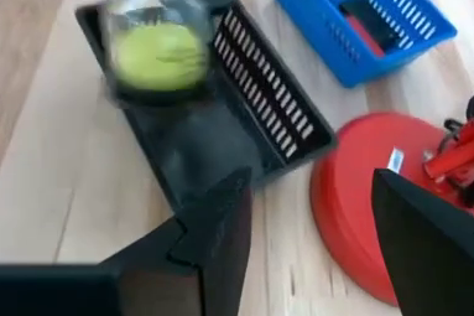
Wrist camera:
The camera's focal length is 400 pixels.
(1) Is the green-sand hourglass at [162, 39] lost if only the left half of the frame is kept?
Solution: no
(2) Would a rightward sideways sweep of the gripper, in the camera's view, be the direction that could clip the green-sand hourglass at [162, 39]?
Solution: no
